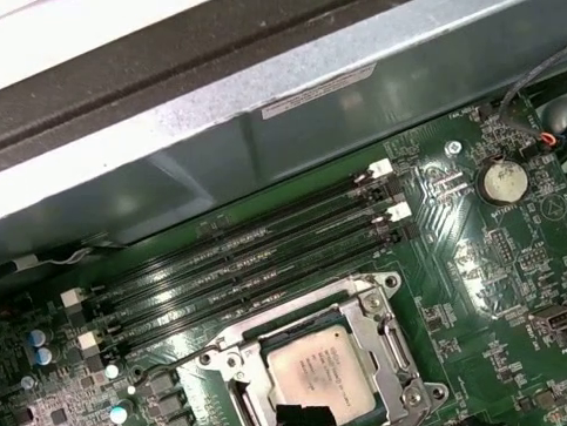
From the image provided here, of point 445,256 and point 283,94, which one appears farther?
point 445,256

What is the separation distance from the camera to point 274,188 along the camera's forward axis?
8.38 inches

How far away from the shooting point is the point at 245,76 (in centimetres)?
7.3

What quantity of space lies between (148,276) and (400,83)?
14.1 centimetres

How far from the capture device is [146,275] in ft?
0.707

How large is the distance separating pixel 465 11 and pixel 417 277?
6.30 inches

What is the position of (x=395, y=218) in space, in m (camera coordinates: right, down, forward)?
(0.049, 0.003, 0.205)

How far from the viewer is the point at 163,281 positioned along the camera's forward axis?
8.48 inches

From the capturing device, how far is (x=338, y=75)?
7.4 cm

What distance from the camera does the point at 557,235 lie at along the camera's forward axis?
8.68 inches

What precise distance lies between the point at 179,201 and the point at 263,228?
52mm

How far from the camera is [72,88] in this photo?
2.77 inches

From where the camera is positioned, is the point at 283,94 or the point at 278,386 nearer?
the point at 283,94

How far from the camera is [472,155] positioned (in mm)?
223

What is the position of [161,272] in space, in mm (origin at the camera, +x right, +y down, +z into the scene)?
(-57, 28, 216)

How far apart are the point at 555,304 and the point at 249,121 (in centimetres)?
18.2
